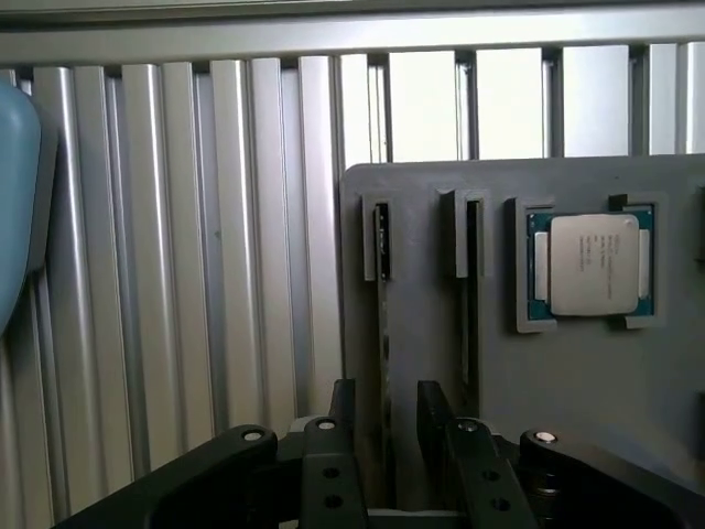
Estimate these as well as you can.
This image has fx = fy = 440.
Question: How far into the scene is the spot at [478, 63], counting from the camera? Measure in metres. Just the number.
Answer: 0.20

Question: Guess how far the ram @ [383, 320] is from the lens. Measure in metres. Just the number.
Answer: 0.18

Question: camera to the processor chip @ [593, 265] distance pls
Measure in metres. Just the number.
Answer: 0.18

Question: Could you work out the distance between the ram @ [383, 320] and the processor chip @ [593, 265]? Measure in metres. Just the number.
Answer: 0.09

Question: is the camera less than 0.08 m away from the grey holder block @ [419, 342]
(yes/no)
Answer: No.

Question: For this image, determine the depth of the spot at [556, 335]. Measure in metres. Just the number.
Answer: 0.20

